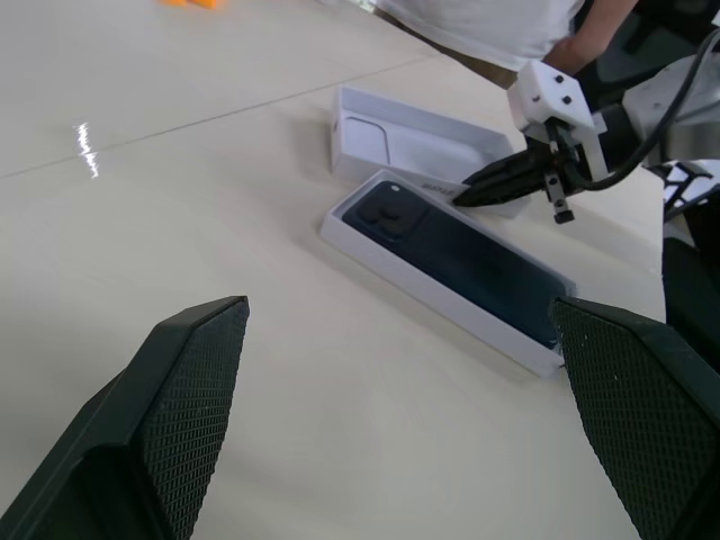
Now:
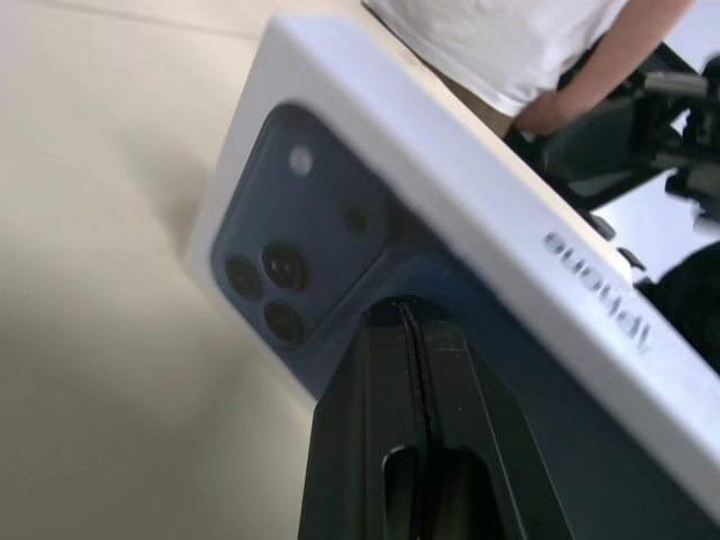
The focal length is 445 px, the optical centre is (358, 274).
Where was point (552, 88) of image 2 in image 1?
[566, 34]
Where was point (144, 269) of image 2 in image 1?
[315, 255]
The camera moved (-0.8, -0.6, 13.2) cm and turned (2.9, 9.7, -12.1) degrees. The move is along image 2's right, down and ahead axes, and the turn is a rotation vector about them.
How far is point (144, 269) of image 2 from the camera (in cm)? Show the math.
Match in image 1: (315, 255)
Lens distortion: small
Without the rotation = (315, 255) rotated by (-2.9, -9.7, 12.1) degrees = (240, 260)
Parallax in x = 240 - 144 = 96 px
Pixels from centre = 240 - 358 = -118 px
Depth = (focal length * move right - pixels from centre * move ahead) / parallax = (445 * (-0.8) - (-118) * 13.2) / 96 = (-356 - (-1557.6)) / 96 = 1201.6 / 96 = 12.5 cm
